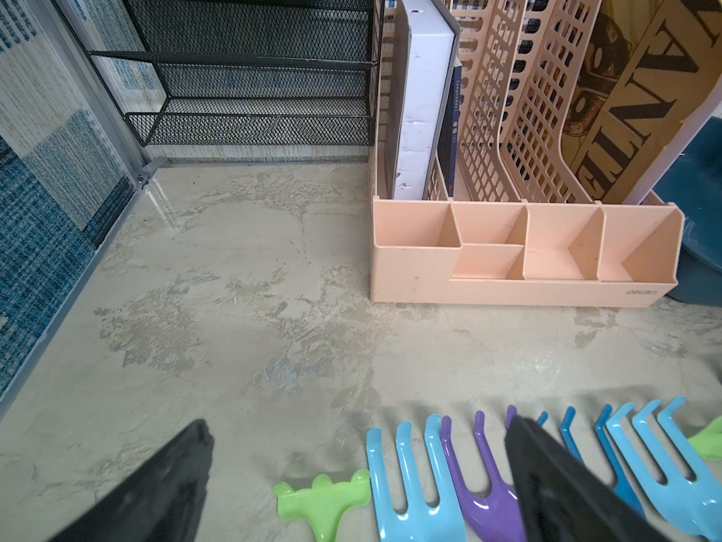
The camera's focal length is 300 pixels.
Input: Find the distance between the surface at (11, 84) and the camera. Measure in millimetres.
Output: 349mm
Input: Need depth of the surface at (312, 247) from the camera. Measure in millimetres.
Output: 412mm
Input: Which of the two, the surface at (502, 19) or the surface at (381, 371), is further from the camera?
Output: the surface at (502, 19)
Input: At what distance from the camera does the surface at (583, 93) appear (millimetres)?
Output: 354mm
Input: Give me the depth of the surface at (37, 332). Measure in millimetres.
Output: 374mm
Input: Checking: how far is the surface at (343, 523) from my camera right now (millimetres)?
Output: 237mm
